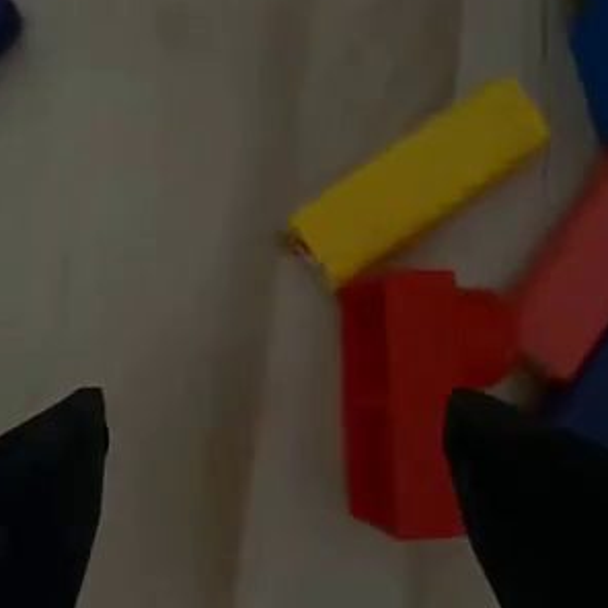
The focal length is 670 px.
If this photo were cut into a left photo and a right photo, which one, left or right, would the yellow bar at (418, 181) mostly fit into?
right
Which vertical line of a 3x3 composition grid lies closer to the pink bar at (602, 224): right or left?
right
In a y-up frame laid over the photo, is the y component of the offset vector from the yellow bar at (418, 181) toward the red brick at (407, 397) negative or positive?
negative
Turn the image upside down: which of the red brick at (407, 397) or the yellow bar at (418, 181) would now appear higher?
the red brick
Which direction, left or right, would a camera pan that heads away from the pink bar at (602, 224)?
left
